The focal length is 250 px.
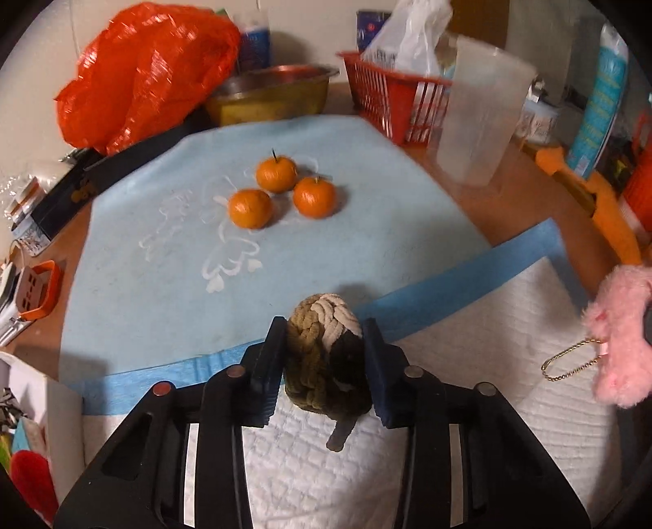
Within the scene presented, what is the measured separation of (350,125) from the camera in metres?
0.286

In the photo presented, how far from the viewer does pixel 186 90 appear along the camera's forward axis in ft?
0.616

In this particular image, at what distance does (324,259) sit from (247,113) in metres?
0.201

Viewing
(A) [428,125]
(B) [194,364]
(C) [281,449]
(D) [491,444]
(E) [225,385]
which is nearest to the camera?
(D) [491,444]

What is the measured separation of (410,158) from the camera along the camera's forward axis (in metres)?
0.242

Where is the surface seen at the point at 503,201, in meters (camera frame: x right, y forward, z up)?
(0.183, 0.201, 0.065)

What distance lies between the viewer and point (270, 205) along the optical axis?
0.177 meters

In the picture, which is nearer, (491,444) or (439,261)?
(491,444)

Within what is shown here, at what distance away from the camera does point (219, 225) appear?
19.4 centimetres

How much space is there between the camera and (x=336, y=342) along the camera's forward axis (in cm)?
10.5

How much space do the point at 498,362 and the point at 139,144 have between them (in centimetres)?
39.7

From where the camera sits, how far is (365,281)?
0.157 meters

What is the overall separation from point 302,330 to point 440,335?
0.083 m

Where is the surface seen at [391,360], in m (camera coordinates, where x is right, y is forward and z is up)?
(0.025, 0.084, -0.034)

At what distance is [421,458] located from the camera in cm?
4.3

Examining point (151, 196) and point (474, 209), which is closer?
point (474, 209)

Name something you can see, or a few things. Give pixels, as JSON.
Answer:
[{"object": "gold ball chain", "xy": [571, 362]}, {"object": "knotted rope ball", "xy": [326, 358]}]

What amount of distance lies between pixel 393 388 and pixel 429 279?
0.101 meters
